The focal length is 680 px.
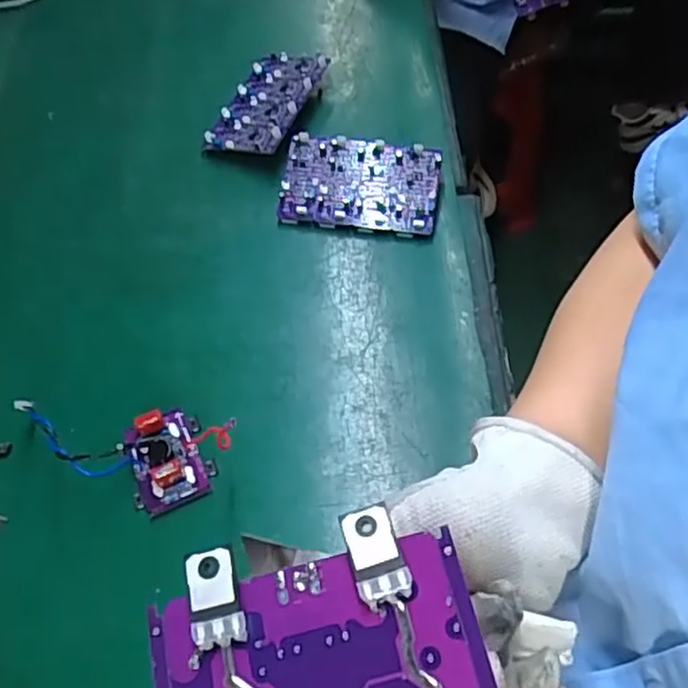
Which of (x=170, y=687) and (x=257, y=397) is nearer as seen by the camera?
(x=170, y=687)

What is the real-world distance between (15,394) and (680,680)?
2.184 ft

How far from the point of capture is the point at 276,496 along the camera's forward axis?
675 mm

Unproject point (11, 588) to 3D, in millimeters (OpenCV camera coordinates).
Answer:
(-315, 232, 649)

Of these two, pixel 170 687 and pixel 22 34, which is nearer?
pixel 170 687

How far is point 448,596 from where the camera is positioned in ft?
0.667

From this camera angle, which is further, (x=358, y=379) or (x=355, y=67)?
(x=355, y=67)

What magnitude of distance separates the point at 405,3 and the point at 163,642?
108.6 centimetres

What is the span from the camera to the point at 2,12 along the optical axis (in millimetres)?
1116

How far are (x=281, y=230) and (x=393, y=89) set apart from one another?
311mm

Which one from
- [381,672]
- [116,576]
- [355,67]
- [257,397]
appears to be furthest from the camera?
[355,67]

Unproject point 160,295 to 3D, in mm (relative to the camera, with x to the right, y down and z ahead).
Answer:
(-214, -56, 799)

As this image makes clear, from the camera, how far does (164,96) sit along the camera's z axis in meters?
0.949

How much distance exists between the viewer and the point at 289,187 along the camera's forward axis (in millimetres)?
844

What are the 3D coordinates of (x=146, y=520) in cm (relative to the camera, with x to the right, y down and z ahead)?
(-19.3, 17.3, 66.9)

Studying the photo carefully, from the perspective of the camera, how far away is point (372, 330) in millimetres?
768

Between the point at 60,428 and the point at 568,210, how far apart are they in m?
1.464

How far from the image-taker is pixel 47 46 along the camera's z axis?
105.5 cm

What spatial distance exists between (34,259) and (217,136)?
0.279 metres

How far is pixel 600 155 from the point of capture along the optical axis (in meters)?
1.766

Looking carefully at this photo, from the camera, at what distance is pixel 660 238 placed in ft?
1.116

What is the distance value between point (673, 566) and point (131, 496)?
0.559 meters

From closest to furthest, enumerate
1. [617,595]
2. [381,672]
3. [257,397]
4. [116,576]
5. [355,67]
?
[381,672] < [617,595] < [116,576] < [257,397] < [355,67]
